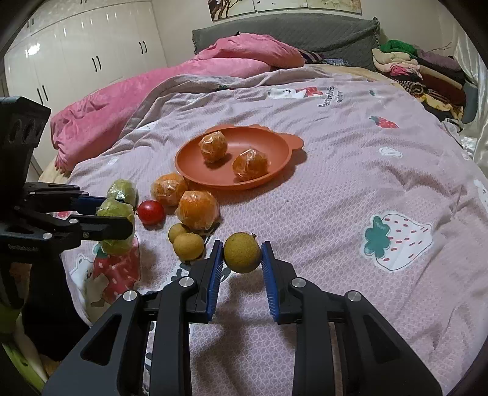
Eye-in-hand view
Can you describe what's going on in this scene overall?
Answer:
A black gripper reaches over a bed covered with a pale, strawberry-patterned sheet, and another black gripper comes in from the left. Several round fruits or vegetables lie on the sheet near a reddish-orange dish that holds two more wrinkled, orange-brown ones. Behind them are a bunched pink cover, a grey headboard, white cupboards and a pile of folded cloth.
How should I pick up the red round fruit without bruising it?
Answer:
Close on it gently around its sides and lift it slowly without squeezing hard.
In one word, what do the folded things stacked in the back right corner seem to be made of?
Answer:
Fabric
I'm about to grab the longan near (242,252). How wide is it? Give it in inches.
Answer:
0.9 inches or so.
